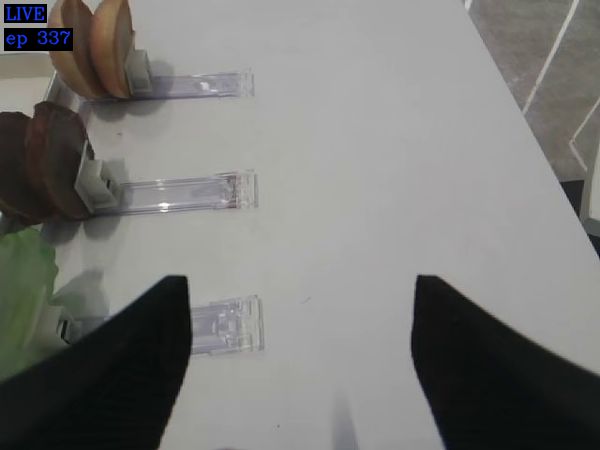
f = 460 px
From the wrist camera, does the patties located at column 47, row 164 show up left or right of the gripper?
Left.

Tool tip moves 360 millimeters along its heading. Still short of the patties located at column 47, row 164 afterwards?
No.

